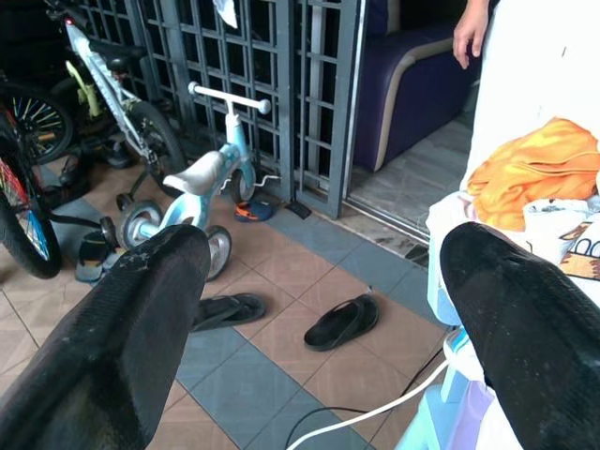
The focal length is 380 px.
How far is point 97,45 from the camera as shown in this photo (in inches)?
51.63

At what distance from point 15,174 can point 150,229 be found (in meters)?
0.406

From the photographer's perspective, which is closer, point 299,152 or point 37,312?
point 37,312

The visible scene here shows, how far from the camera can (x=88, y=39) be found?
1.399 metres

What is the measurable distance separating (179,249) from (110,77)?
1550mm

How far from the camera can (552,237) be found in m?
0.283

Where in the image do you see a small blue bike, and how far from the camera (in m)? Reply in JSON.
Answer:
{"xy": [202, 192], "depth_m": 1.146}

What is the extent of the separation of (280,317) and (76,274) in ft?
2.069

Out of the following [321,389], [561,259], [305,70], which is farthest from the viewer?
[305,70]

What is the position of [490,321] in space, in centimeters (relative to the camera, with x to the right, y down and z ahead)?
(4.0, 2.1, 8.1)

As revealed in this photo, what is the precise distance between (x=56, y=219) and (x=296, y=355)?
0.834 metres

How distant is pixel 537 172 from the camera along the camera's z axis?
12.85 inches

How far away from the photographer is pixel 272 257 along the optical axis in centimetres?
121.8

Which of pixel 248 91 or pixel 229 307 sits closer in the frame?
pixel 229 307

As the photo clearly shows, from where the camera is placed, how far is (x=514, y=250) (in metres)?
0.080

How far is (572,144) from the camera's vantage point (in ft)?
1.017

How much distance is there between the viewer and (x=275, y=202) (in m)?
1.418

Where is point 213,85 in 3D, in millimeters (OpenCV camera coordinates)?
(-345, -528, 1447)
